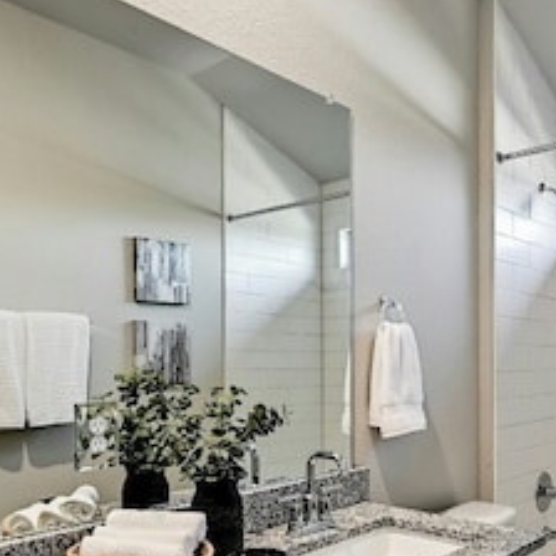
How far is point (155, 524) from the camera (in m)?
1.241
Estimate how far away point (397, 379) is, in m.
2.166
